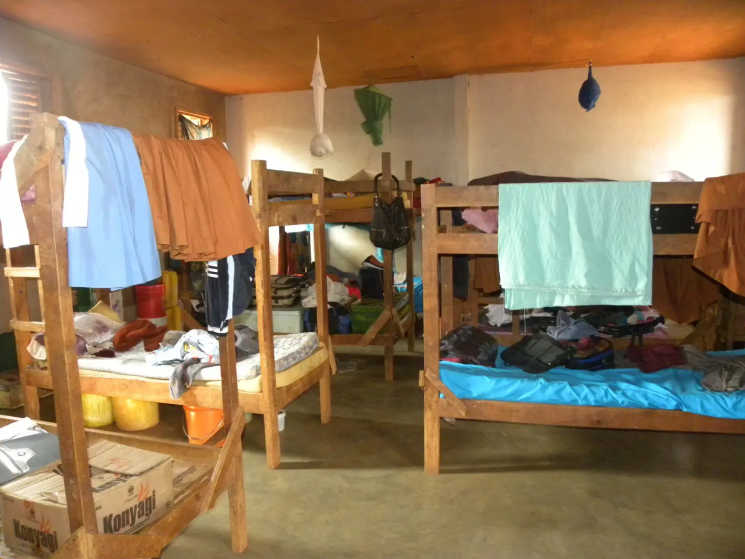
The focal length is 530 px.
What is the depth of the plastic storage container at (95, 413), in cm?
389.6
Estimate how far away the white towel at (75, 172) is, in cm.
163.3
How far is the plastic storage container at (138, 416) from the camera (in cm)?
384.0
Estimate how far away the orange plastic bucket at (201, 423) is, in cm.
361.3
